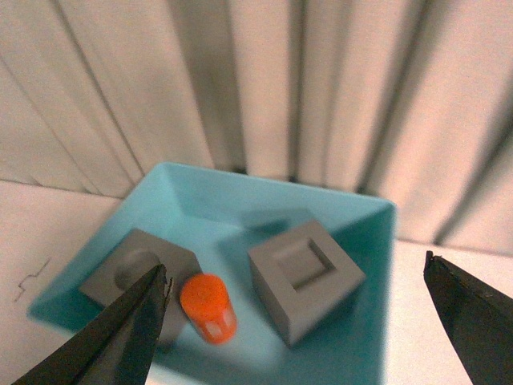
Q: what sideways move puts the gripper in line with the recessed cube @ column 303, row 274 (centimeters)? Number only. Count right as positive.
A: +4
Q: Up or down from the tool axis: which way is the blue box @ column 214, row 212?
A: down
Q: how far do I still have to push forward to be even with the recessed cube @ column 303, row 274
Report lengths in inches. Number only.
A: 6
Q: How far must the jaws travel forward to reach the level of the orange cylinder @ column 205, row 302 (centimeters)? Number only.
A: 13
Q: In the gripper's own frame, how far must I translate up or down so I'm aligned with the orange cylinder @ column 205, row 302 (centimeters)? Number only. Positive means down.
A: +17
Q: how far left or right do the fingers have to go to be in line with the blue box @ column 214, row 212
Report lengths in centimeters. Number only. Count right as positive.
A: -7
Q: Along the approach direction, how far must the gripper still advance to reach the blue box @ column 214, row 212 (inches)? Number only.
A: 12
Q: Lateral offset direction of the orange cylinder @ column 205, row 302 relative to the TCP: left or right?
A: left
